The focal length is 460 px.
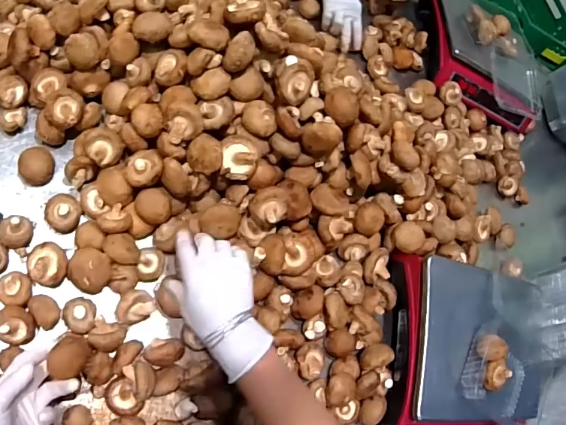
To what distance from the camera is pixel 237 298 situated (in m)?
0.471

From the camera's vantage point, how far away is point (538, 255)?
0.885 m

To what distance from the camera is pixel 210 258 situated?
1.615 ft

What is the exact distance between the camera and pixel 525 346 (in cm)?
67.0

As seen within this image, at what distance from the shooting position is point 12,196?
1.683 ft

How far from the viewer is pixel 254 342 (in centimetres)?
44.6

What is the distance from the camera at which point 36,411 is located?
388mm

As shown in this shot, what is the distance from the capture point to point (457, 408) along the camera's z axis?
0.569 meters

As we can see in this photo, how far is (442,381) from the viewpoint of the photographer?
1.850 feet
